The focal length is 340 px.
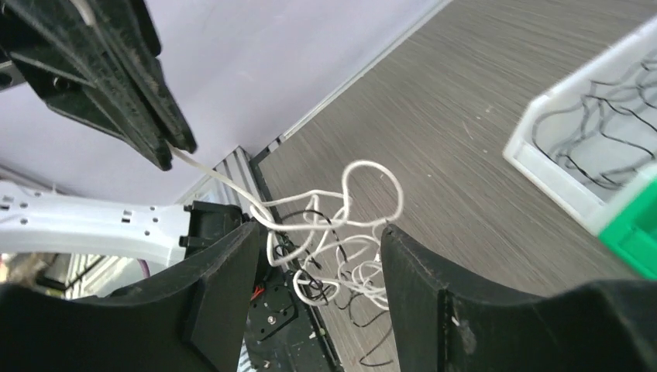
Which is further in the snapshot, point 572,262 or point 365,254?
point 365,254

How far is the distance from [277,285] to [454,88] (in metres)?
0.383

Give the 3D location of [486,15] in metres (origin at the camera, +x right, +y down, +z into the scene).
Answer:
(0.258, -0.278, 0.529)

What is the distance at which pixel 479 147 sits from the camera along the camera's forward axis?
0.420m

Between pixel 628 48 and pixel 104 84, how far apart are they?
414mm

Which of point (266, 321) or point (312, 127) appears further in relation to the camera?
point (312, 127)

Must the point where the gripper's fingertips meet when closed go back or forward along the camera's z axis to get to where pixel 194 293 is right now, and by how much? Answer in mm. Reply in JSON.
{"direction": "back", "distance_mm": 71}

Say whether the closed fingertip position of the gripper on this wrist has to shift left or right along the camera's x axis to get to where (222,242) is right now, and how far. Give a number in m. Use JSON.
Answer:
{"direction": "left", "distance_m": 0.033}

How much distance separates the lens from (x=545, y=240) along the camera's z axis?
0.332m

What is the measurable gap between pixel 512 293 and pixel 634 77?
0.376 meters

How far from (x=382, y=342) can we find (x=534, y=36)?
0.452 m

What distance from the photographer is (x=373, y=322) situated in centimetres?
38.3

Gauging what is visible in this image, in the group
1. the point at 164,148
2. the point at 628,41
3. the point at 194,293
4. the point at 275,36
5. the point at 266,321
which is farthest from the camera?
the point at 275,36

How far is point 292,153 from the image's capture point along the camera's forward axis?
616mm

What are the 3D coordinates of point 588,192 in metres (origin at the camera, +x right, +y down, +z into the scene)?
(0.233, 0.002, 0.293)

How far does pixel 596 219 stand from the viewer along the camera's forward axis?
0.283 metres

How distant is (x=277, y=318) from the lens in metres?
0.445

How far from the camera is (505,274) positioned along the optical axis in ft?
1.098

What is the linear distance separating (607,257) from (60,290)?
1083 mm

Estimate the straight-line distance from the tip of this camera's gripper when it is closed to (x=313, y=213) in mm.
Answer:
363

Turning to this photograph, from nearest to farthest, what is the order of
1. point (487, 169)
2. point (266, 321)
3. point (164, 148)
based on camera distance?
point (164, 148)
point (487, 169)
point (266, 321)

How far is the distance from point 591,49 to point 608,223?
258 mm

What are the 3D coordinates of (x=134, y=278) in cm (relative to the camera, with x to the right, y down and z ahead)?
(-38.9, 18.1, 68.0)

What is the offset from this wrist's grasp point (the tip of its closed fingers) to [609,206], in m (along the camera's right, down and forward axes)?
(0.238, -0.005, 0.124)

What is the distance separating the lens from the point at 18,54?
0.430ft

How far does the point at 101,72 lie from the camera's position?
11.2 cm

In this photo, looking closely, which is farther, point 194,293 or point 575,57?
point 575,57
